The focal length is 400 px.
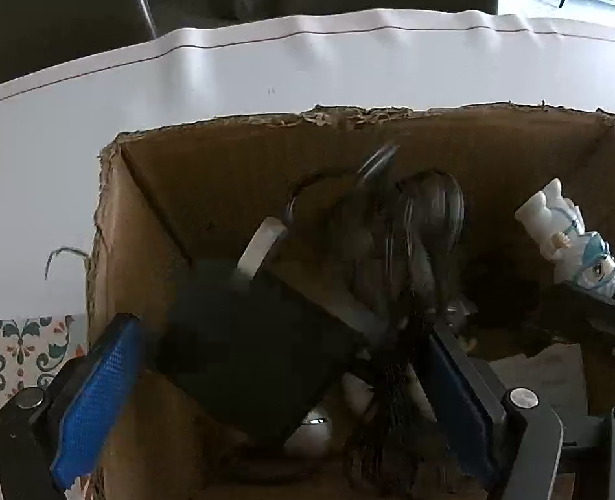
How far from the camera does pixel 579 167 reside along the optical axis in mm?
177

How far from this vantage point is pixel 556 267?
0.399 feet

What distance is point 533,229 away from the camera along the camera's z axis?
0.125 meters

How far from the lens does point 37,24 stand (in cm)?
33.8

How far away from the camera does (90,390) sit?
7.6 cm

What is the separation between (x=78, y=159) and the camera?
301 millimetres

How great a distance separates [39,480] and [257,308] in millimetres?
61

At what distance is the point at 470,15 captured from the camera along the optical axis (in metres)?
0.397

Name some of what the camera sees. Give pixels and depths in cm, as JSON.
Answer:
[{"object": "black adapter", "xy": [255, 356], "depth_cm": 9.0}]

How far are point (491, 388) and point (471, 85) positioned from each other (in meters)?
0.355

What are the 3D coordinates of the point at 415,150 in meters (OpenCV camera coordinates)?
(0.044, -0.039, 0.152)

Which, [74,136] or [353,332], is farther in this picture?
[74,136]

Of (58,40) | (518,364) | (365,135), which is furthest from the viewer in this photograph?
(58,40)

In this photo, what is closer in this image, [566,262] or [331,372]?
[331,372]

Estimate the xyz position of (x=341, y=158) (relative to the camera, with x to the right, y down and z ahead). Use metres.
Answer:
(0.014, -0.035, 0.151)

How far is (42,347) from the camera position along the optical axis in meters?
0.238

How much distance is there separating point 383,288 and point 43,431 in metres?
0.089

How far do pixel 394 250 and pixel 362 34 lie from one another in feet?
1.150
